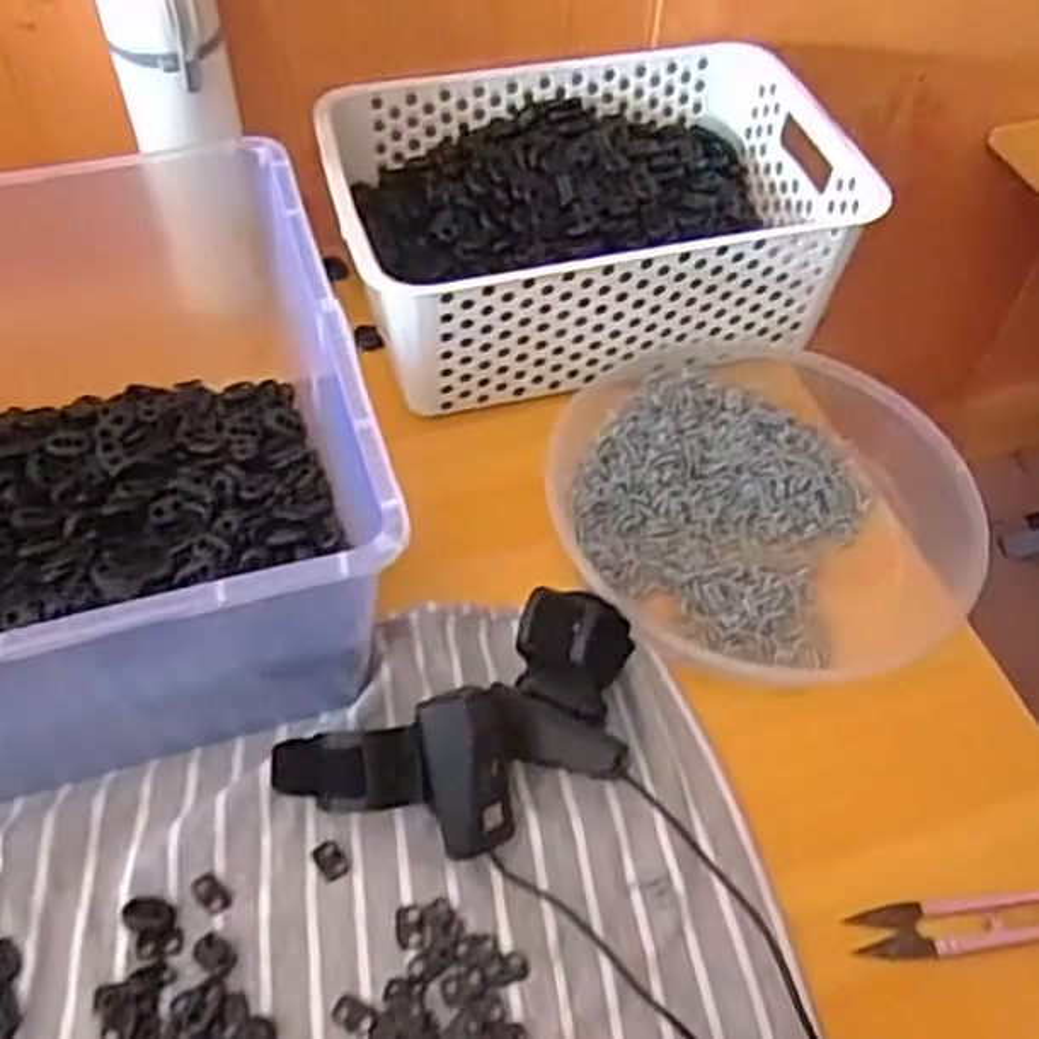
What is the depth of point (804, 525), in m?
0.541
